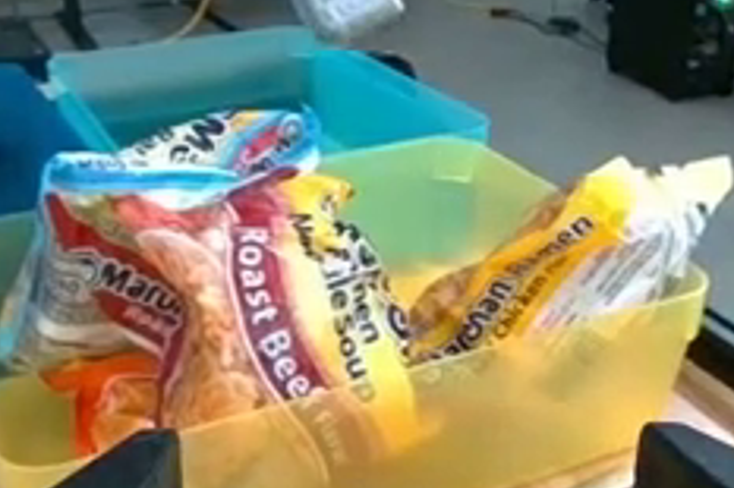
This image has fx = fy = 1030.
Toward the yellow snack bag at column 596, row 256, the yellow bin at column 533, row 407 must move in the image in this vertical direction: up.
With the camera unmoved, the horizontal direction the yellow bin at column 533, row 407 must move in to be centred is left.
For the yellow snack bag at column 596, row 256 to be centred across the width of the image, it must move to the left.
